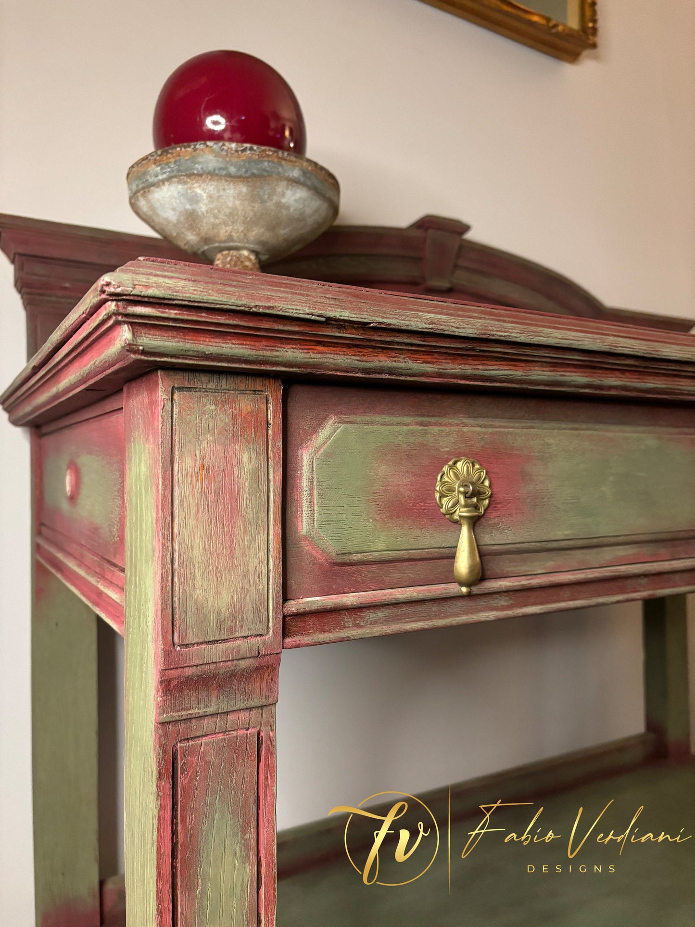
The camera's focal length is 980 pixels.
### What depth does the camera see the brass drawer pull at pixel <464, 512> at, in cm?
49.6

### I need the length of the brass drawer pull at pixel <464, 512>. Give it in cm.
7.0

